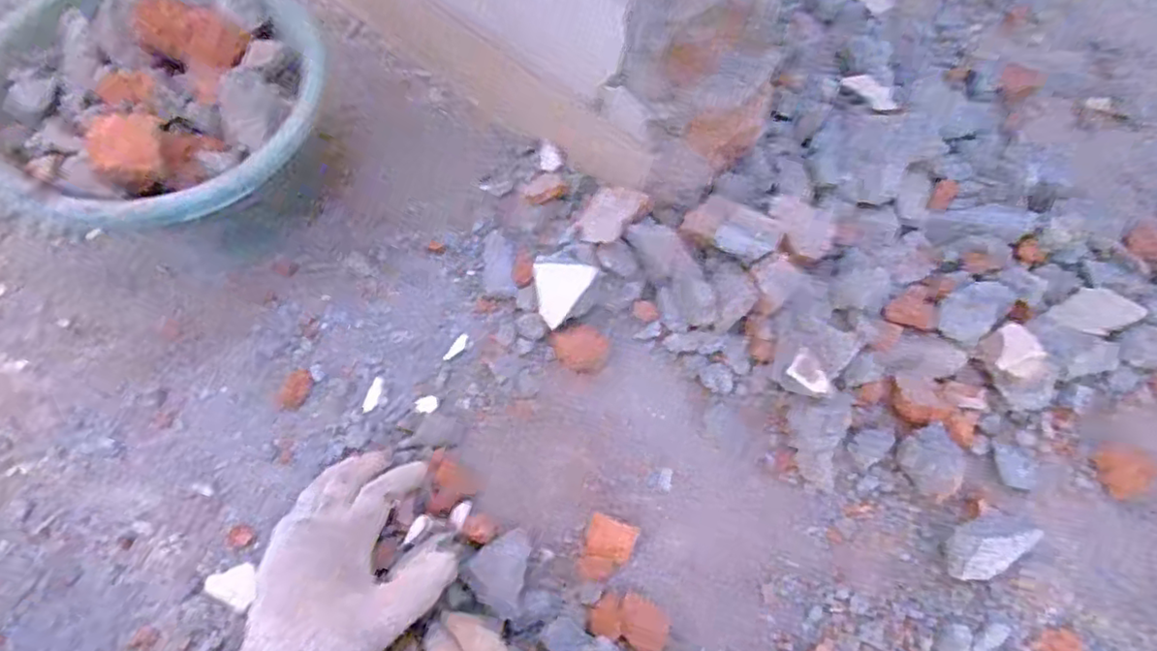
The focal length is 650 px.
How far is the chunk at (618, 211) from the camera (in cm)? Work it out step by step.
Edge pixels: (579, 240), (634, 190)
Real size ≈ 6.6 cm
Size in pixels = sqrt((634 - 579)^2 + (240 - 190)^2) = 74 px
Distance from the camera = focal length * real size / size in pixels = 650 * 6.6 / 74 = 58.0 cm
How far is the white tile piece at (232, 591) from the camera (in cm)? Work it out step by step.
Edge pixels: (202, 588), (255, 588)
Real size ≈ 4.2 cm
Size in pixels = 255 - 202 = 53 px
Distance from the camera = focal length * real size / size in pixels = 650 * 4.2 / 53 = 51.5 cm
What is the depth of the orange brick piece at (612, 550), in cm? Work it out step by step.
Edge pixels: (617, 519), (593, 580)
Real size ≈ 5.5 cm
Size in pixels = sqrt((617 - 593)^2 + (580 - 519)^2) = 66 px
Distance from the camera = focal length * real size / size in pixels = 650 * 5.5 / 66 = 54.2 cm
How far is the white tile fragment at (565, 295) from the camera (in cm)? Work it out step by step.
Edge pixels: (553, 262), (553, 330)
Real size ≈ 6.0 cm
Size in pixels = 330 - 262 = 68 px
Distance from the camera = focal length * real size / size in pixels = 650 * 6.0 / 68 = 57.4 cm
